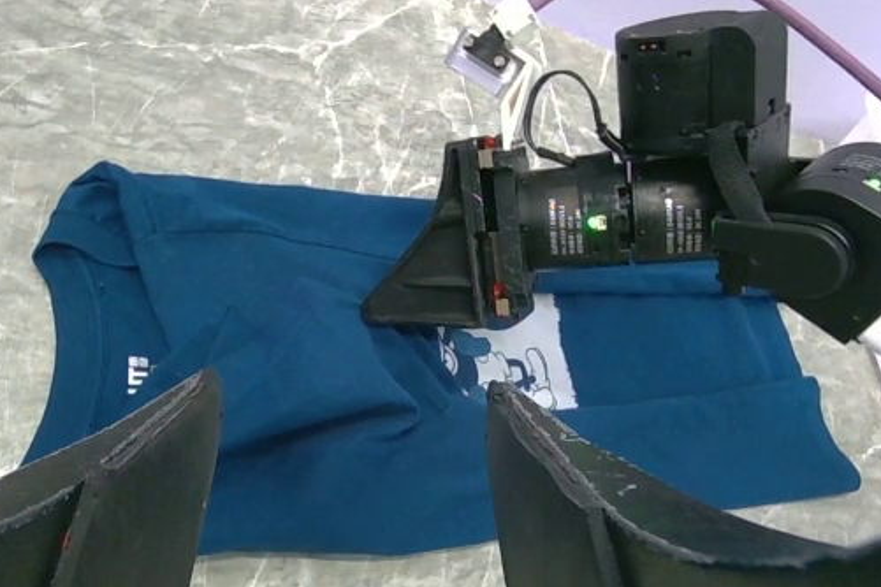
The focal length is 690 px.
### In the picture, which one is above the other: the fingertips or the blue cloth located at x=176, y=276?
The blue cloth located at x=176, y=276

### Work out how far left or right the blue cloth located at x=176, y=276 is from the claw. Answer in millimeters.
Left: 117mm

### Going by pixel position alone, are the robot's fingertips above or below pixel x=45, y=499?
Above

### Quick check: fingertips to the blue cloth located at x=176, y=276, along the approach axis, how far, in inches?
About 7.6in

